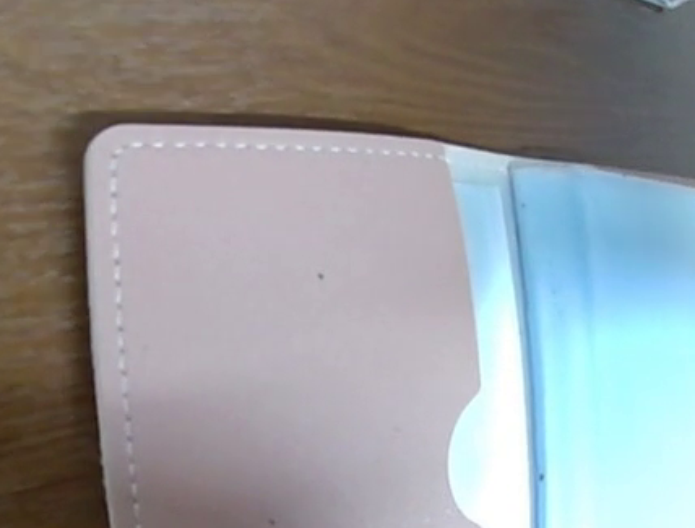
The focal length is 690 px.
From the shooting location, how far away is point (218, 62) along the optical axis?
10.3 centimetres

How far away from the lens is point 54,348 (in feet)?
0.282

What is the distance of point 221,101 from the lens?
0.336ft

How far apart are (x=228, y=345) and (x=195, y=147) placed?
0.029 metres

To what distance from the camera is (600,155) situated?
0.143 m

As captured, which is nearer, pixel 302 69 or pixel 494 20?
pixel 302 69

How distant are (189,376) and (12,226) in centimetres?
3.2

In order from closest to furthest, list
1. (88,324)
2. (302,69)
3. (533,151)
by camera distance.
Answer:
(88,324) < (302,69) < (533,151)

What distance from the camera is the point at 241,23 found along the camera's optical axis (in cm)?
10.6

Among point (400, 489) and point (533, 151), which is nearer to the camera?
point (400, 489)

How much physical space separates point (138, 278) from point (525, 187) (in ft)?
0.235

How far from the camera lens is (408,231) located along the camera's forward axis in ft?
0.363

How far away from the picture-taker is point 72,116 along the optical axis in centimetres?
9.1

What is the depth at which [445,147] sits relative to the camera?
11.9 centimetres

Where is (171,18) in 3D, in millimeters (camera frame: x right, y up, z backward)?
(-27, 39, -100)

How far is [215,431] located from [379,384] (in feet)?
0.088

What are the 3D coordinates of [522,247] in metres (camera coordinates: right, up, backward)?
(0.031, 0.003, -0.121)

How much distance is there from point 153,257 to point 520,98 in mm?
81

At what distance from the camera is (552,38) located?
0.141 metres

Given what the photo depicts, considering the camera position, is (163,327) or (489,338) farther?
(489,338)

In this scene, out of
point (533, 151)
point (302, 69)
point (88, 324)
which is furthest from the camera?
point (533, 151)

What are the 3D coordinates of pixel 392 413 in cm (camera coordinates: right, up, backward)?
(0.7, -2.3, -10.5)

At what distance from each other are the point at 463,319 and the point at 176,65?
0.061 meters
